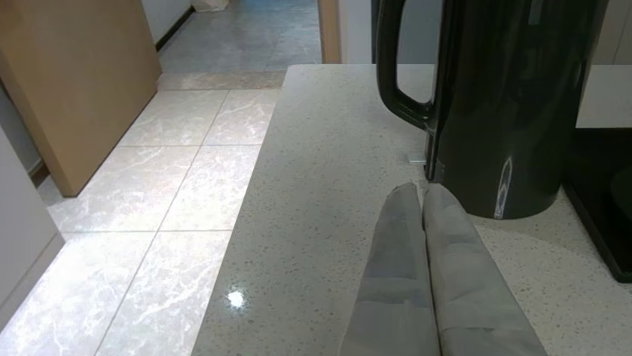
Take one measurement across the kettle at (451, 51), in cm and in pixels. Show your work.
Physical span ≈ 18.6 cm
Edges: (377, 27), (582, 95)
Apparent span = √((582 - 377)² + (95 - 27)²) = 216 px
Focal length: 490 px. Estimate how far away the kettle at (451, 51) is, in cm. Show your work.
Depth = focal length × physical span / apparent span = 490 × 18.6 / 216 = 42.2 cm
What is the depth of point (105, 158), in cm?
224.6
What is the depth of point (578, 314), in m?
0.391
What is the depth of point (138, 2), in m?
2.653
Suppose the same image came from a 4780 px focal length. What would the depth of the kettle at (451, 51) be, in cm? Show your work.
Depth = focal length × physical span / apparent span = 4780 × 18.6 / 216 = 411.6 cm
